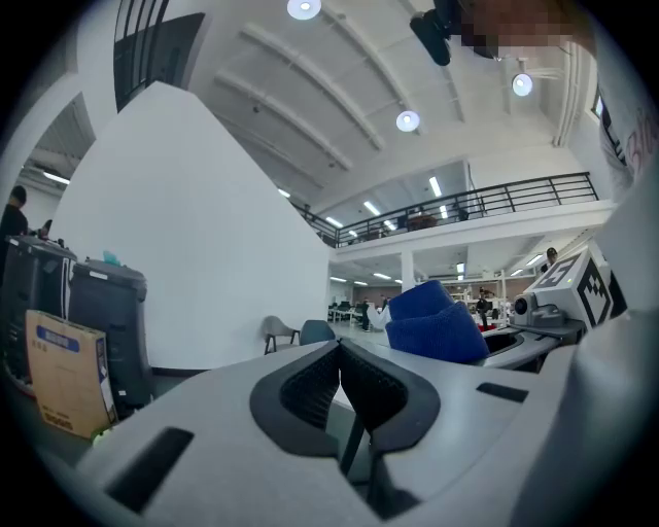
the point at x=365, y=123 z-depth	366 cm.
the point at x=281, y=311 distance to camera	209 cm.
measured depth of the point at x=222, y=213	159 cm.
